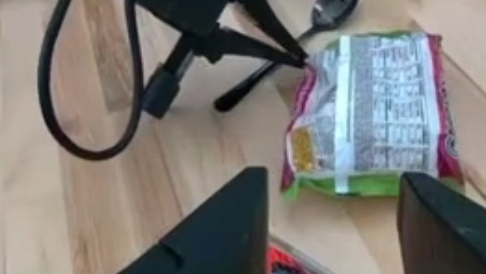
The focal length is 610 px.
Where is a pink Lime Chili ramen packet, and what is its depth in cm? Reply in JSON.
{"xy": [373, 123], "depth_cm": 37.2}
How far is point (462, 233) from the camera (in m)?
0.077
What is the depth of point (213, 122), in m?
0.464
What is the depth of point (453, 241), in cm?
7.7
